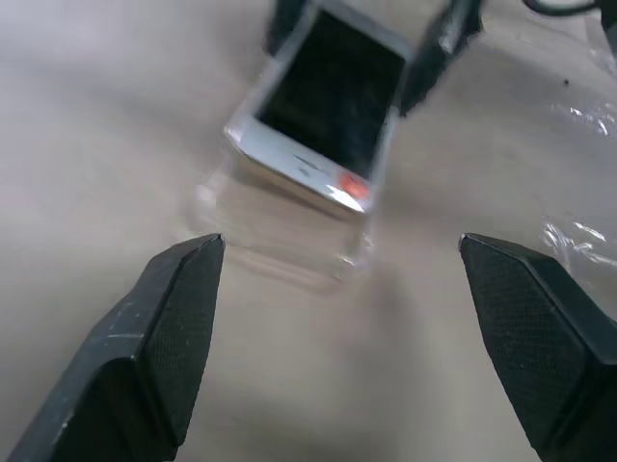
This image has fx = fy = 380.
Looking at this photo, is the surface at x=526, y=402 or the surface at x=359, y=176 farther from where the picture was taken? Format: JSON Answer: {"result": "surface at x=359, y=176"}
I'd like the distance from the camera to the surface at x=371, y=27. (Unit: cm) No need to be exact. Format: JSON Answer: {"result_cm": 19}
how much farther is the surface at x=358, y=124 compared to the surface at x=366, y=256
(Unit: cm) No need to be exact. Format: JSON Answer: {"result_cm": 2}
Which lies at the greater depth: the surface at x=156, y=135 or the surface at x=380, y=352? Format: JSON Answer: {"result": "surface at x=156, y=135"}
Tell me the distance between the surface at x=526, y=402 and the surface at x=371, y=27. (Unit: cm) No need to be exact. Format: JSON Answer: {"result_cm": 18}
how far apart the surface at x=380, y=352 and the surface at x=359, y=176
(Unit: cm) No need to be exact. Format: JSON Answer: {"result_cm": 6}
